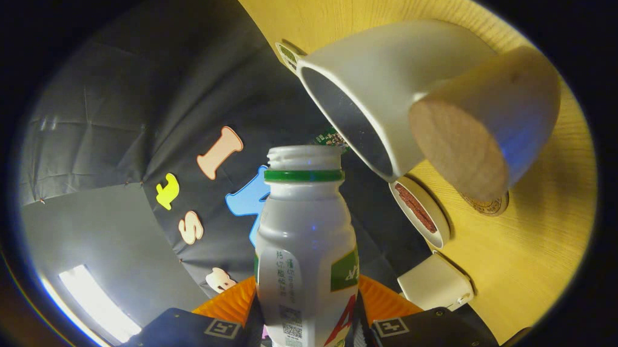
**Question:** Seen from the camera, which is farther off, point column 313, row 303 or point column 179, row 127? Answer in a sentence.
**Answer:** Of point column 313, row 303 and point column 179, row 127, the one with the larger depth is point column 179, row 127.

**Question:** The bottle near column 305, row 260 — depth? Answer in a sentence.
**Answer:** Along the camera's viewing axis, the bottle near column 305, row 260 is 7.3 centimeters out.

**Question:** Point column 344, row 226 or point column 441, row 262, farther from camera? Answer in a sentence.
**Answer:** In terms of distance to the camera, between point column 344, row 226 and point column 441, row 262 the larger belongs to point column 441, row 262.

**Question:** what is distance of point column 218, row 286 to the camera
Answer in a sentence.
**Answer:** From the lens, point column 218, row 286 is about 89.6 centimeters away.

